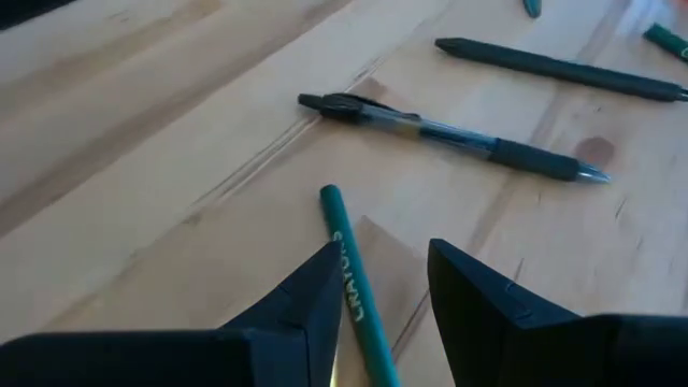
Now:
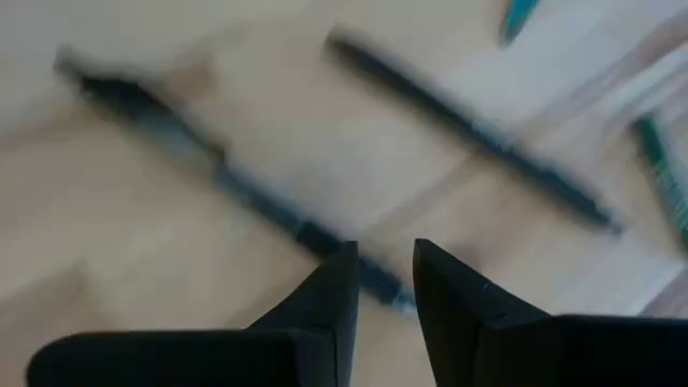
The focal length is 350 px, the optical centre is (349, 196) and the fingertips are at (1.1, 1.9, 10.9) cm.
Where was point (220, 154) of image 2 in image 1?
[417, 116]
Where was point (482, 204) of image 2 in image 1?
[587, 111]
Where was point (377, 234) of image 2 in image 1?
[537, 144]
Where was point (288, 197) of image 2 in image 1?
[467, 135]
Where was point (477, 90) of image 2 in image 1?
[536, 47]
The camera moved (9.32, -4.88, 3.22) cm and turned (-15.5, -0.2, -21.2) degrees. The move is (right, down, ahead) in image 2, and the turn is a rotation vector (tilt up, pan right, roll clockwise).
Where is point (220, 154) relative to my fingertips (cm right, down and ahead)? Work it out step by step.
In image 1: (417, 116)
Lens distortion: small
With the camera's turn undone = (417, 116) rotated by (15.5, 0.2, 21.2) degrees = (470, 44)
Disparity in x = 470 - 220 = 250 px
Pixels from centre = 470 - 349 = 121 px
Depth = (focal length * move right - pixels from centre * move ahead) / disparity = (350 * 9.32 - 121 * 3.22) / 250 = (3262 - 389.62) / 250 = 2872.38 / 250 = 11.5 cm
Right of the camera = (x - centre x) * depth / focal length = (220 - 349) * 11.5 / 350 = -4.2 cm
Down from the camera = (y - centre y) * depth / focal length = (154 - 196) * 11.5 / 350 = -1.4 cm
From the fingertips = (right, down, depth) - fingertips = (-4.2, -1.4, 11.5) - (1.1, 1.9, 10.9) = (-5.3, -3.3, 0.6) cm
Between the fingers? no
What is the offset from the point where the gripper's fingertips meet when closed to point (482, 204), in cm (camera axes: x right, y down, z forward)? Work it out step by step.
In image 1: (587, 111)
Lens distortion: small
With the camera's turn undone = (587, 111) rotated by (15.5, 0.2, 21.2) degrees = (640, 108)
Disparity in x = 640 - 482 = 158 px
Pixels from centre = 640 - 349 = 291 px
Depth = (focal length * move right - pixels from centre * move ahead) / disparity = (350 * 9.32 - 291 * 3.22) / 158 = (3262 - 937.02) / 158 = 2324.98 / 158 = 14.7 cm
Right of the camera = (x - centre x) * depth / focal length = (482 - 349) * 14.7 / 350 = 5.6 cm
Down from the camera = (y - centre y) * depth / focal length = (204 - 196) * 14.7 / 350 = 0.3 cm
From the fingertips = (right, down, depth) - fingertips = (5.6, 0.3, 14.7) - (1.1, 1.9, 10.9) = (4.5, -1.6, 3.8) cm
Between the fingers? no
